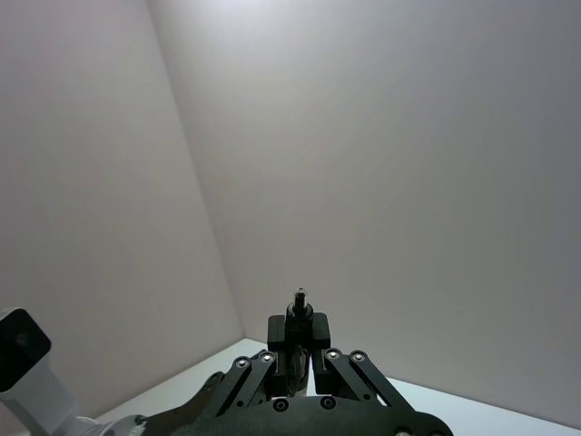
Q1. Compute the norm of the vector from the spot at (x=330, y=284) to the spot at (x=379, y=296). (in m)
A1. 0.110 m

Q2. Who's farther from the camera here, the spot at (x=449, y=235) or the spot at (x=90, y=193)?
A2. the spot at (x=90, y=193)

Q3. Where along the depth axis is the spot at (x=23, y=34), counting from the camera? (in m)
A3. 0.671 m

